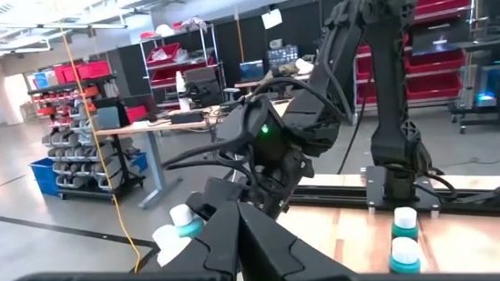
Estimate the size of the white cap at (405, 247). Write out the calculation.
Real size: about 3.2 cm
Endpoints: (405, 237), (405, 264)
Size in the image = 264 - 237 = 27 px
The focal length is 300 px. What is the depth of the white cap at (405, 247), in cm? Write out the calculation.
Depth = focal length * real size / size in the image = 300 * 3.2 / 27 = 35.6 cm
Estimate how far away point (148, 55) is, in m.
5.24
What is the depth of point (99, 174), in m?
2.97
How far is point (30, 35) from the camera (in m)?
5.08
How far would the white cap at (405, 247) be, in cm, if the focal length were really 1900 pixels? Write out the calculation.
Depth = focal length * real size / size in the image = 1900 * 3.2 / 27 = 225.2 cm
